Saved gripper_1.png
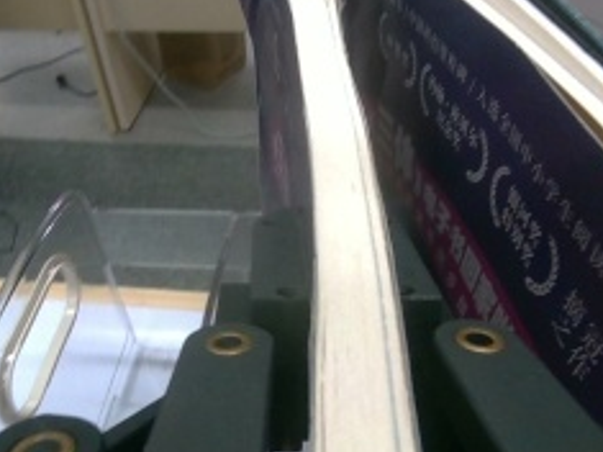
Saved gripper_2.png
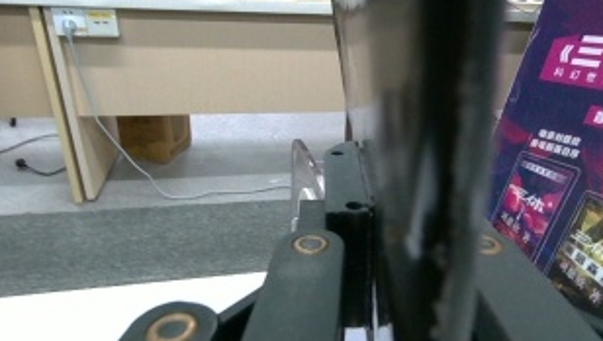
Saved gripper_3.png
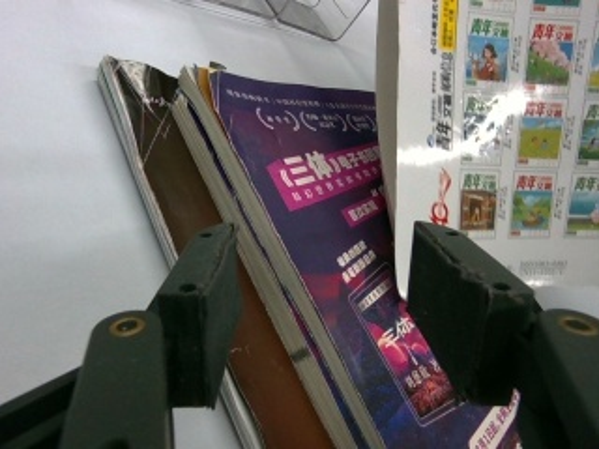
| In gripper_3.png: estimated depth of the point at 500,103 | 0.21 m |
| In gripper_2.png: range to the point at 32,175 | 1.71 m |
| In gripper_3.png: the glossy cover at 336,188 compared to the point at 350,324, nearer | the point at 350,324 |
